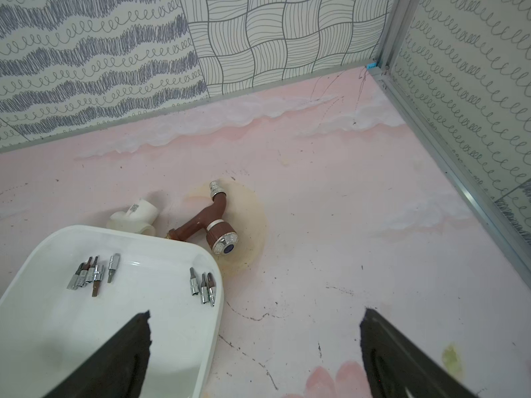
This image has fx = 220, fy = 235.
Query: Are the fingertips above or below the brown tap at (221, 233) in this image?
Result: Below.
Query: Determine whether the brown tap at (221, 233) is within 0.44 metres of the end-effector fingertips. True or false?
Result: True.
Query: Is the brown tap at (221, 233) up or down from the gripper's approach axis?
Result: Down.
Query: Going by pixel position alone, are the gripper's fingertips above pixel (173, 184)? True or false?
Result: False.
